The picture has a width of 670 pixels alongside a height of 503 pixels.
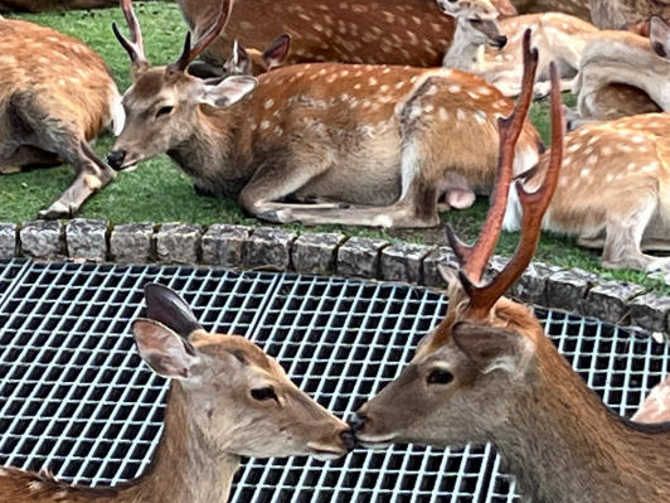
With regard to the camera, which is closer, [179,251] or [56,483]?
[56,483]

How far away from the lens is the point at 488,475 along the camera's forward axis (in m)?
5.57

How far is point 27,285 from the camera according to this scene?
6.83 metres

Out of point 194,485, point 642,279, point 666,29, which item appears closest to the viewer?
point 194,485

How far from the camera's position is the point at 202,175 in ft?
24.7

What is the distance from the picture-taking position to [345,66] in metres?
7.68

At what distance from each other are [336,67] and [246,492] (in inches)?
101

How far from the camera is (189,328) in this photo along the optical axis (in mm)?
4485

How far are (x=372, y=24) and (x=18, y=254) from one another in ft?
7.15

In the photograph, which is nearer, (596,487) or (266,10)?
(596,487)

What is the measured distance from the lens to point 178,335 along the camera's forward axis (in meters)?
4.33

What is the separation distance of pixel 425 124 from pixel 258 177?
674 mm

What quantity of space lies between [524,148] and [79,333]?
178 cm

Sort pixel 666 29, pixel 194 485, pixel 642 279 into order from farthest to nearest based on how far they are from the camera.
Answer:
pixel 666 29 > pixel 642 279 > pixel 194 485

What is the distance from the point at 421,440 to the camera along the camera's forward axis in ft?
14.6

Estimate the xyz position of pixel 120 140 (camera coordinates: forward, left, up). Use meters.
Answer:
(7.19, 0.78, 0.40)

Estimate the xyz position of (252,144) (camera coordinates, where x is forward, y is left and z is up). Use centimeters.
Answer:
(756, 32, 41)

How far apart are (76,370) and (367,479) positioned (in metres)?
1.15

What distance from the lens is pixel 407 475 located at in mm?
5608

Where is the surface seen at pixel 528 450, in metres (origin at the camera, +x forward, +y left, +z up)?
(4.37, -0.43, -0.44)

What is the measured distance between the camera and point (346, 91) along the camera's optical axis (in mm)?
7517

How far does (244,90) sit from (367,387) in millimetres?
1686

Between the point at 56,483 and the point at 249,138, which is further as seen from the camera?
the point at 249,138
